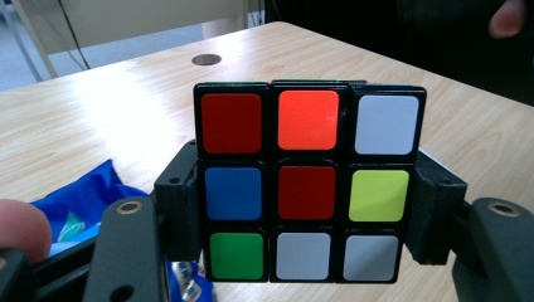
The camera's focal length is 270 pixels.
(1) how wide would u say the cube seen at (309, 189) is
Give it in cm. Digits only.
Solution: 5.9
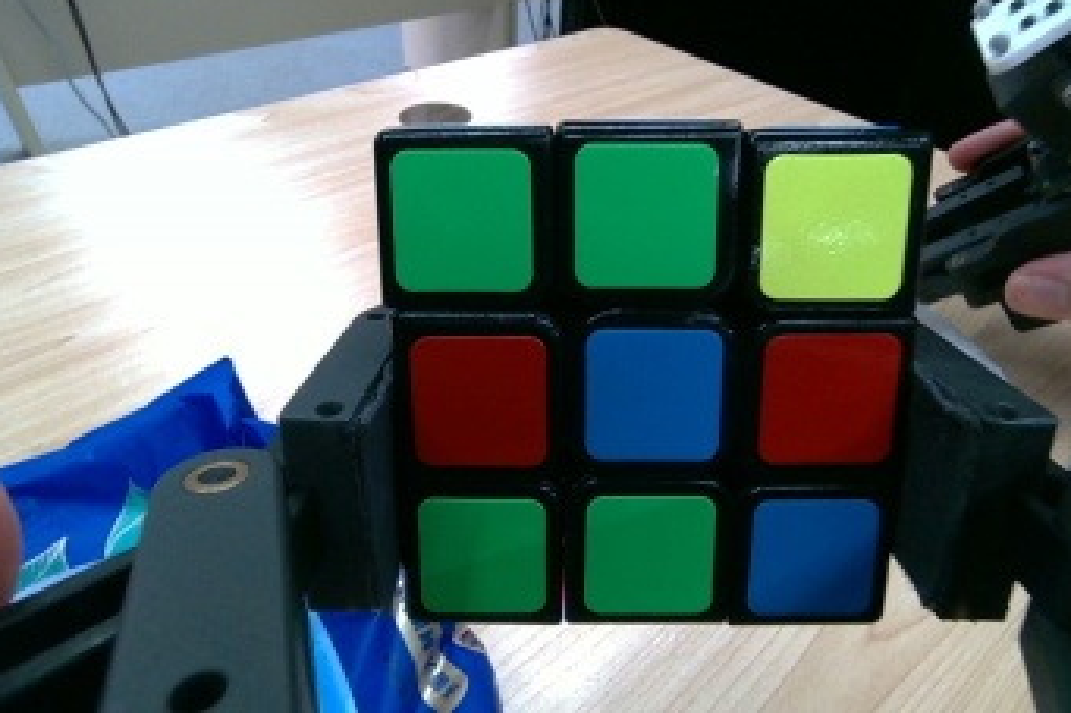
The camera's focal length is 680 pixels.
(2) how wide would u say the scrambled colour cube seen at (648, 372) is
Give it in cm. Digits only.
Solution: 5.8
